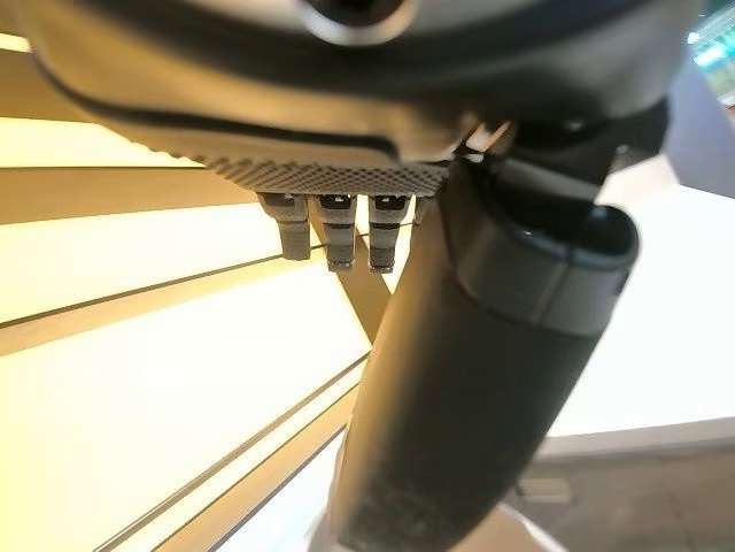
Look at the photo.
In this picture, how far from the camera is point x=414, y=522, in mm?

77 mm

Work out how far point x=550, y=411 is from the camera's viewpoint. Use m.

0.06 m

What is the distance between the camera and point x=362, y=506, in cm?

8 cm

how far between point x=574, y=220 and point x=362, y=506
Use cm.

7 cm

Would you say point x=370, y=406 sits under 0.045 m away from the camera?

no

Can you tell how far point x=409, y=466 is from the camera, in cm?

7 cm

